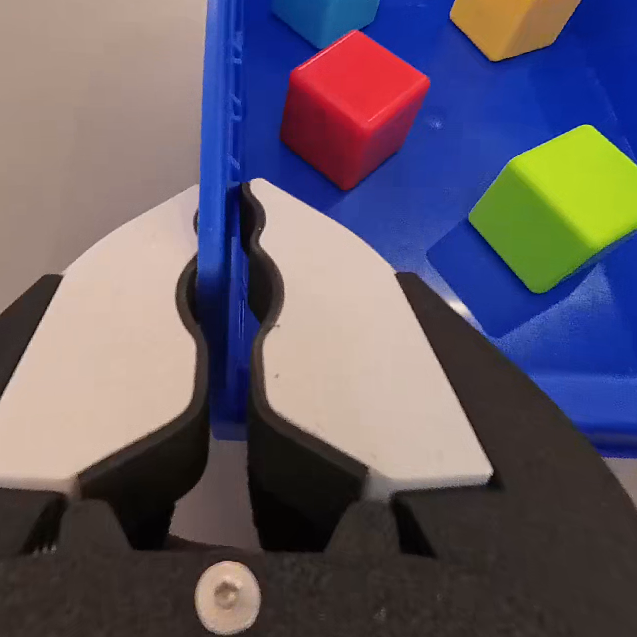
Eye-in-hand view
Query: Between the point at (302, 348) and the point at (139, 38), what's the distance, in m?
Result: Just about 0.279 m.
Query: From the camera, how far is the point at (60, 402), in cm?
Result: That's 7.0 cm.
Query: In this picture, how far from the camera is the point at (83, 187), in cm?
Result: It's roughly 22.8 cm from the lens.
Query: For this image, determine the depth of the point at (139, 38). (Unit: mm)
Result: It's 279 mm away.
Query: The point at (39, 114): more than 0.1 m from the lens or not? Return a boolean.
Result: true
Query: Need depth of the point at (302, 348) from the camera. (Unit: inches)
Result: Somewhere near 3.3 in.
